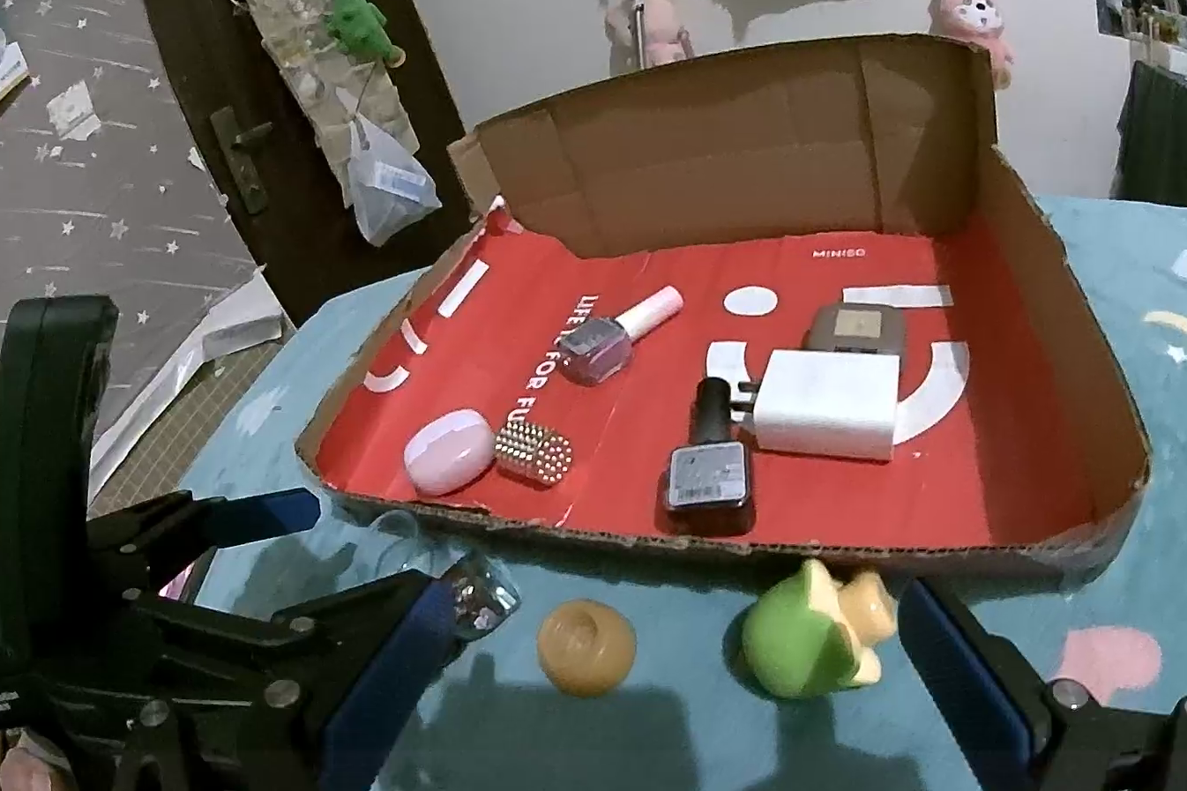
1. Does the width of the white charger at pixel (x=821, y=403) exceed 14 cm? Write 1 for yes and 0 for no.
0
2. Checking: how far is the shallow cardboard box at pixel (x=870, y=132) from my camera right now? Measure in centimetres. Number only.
28.6
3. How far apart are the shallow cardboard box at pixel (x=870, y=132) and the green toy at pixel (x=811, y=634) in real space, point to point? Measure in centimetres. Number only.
29.4
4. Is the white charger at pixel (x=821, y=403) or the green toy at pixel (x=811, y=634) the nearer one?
green toy
